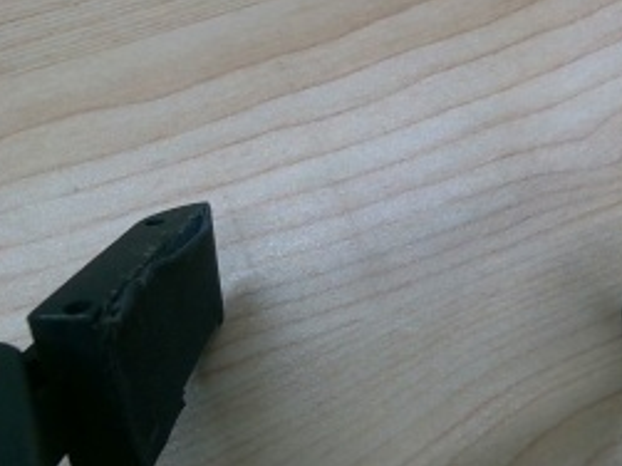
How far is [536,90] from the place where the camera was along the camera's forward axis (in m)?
0.12

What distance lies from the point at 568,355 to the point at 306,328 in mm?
50

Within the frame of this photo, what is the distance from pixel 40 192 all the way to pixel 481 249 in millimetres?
95

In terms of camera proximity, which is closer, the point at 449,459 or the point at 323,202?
the point at 449,459

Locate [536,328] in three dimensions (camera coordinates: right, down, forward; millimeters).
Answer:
(43, 18, 98)

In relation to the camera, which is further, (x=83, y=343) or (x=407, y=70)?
(x=407, y=70)

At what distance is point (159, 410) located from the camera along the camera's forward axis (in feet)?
0.25

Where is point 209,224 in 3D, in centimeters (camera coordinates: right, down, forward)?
(-1.6, -0.1, 9.3)

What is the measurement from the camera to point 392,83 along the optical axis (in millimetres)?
128

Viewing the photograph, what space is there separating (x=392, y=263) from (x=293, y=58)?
0.06 meters

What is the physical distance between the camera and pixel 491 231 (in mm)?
108

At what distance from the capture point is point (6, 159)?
0.426 feet

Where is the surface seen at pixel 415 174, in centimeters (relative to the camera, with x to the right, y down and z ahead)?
(2.3, -1.3, 11.6)

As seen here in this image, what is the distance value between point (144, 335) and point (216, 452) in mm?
35

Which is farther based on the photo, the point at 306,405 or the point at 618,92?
the point at 618,92

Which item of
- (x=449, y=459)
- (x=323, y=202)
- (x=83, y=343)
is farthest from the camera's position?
(x=323, y=202)

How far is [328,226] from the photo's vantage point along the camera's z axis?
4.45 inches

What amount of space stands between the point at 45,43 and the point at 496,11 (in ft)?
0.37

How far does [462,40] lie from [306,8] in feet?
0.13

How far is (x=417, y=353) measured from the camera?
0.10 meters

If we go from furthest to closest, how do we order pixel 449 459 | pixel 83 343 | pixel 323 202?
pixel 323 202 → pixel 449 459 → pixel 83 343

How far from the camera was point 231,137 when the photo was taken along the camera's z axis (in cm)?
12.6

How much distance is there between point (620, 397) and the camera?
90 mm
